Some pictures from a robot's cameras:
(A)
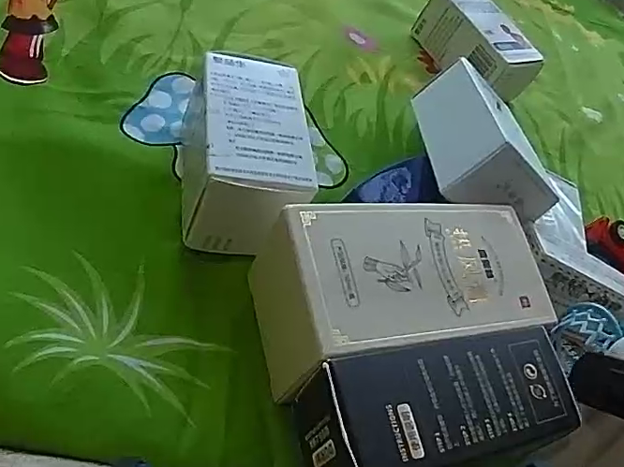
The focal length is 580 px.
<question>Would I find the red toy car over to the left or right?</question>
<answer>Right</answer>
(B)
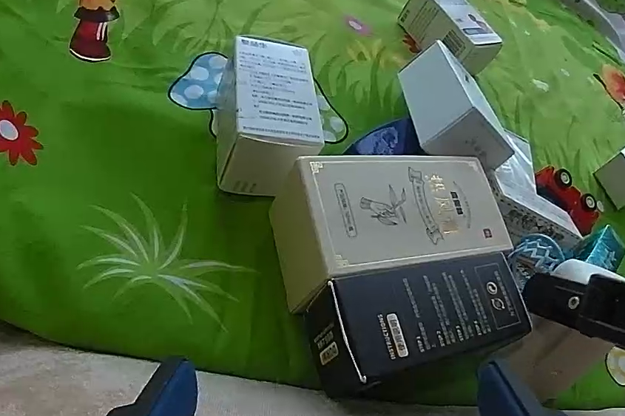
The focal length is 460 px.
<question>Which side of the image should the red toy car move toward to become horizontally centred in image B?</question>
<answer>Left</answer>
